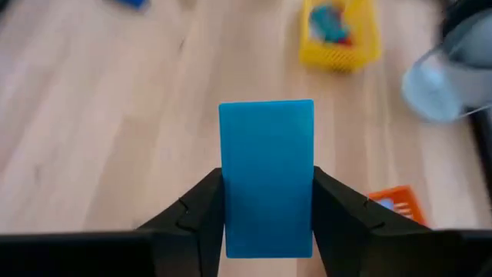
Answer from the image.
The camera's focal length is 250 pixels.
Query: the light blue block near (x=267, y=128) broader than 6.1 cm
Result: no
Query: how long the light blue block near (x=267, y=128) is? [centimeters]
Result: 6.1 cm
Query: Which is further into the scene, the yellow tray or the light blue block near (x=267, y=128)?
Result: the yellow tray
Query: Checking: how far is the yellow tray near (x=339, y=57) from the light blue block near (x=267, y=128)? [centimeters]
Result: 31.2 cm
